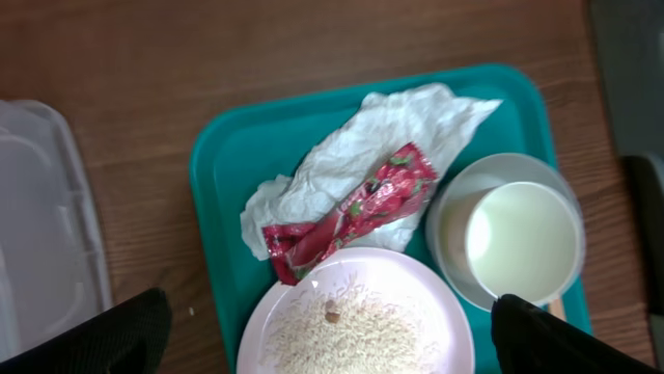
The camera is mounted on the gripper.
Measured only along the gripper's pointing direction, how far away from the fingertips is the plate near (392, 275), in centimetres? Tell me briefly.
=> About 14.4cm, forward only.
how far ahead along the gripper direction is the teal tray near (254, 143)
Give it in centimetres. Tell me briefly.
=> Close to 19.4cm.
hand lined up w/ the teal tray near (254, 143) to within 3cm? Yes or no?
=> No.
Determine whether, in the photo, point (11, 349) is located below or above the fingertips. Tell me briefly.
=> In the photo, point (11, 349) is below the fingertips.
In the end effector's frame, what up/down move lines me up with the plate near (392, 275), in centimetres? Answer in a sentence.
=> It's 11.2cm down.
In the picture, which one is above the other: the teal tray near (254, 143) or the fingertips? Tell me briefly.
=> The teal tray near (254, 143) appears above the fingertips in the picture.
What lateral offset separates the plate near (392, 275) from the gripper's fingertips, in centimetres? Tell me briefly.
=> Estimate: 4.9cm to the right.
